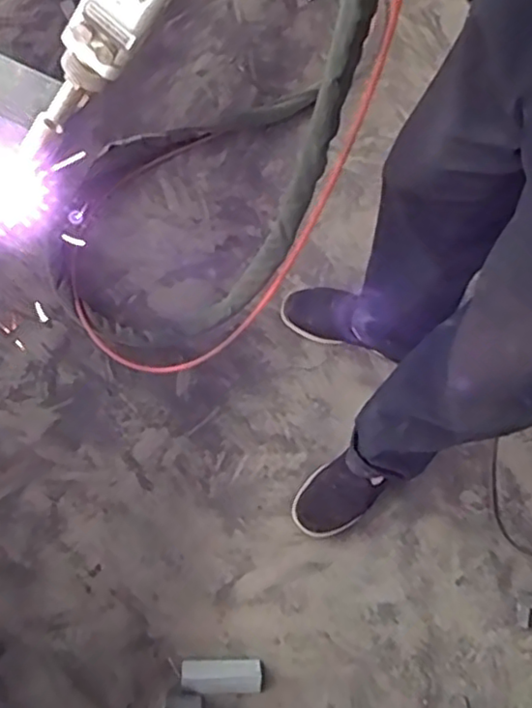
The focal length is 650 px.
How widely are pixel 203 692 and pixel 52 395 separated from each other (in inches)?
22.26

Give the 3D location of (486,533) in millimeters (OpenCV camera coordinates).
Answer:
(396, 324, 1201)

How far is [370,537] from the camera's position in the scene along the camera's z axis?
117.7cm

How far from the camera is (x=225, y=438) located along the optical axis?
1201mm

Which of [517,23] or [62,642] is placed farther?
[62,642]

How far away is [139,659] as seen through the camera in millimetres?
1082

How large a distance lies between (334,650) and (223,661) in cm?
18.7

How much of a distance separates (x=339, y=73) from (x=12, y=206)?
1.806 feet

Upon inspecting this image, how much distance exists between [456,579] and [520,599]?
114 mm

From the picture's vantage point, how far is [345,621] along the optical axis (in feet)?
3.721

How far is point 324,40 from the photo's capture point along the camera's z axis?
149.5 cm

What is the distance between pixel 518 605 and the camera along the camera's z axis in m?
1.163

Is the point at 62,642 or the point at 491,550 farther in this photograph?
the point at 491,550

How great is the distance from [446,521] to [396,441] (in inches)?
11.58

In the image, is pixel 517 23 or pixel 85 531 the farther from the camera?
pixel 85 531

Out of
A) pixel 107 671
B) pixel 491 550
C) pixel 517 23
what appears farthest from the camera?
pixel 491 550

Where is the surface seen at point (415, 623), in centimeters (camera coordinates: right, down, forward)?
(25.8, 46.6, 115.1)

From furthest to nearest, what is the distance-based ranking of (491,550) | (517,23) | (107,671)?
(491,550), (107,671), (517,23)

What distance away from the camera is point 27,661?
105.2 centimetres

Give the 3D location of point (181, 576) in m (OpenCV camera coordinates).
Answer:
(-0.146, 0.382, 1.126)

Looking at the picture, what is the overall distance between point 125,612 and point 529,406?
0.723 metres

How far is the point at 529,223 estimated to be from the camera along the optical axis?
0.628m

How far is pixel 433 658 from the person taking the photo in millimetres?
1132
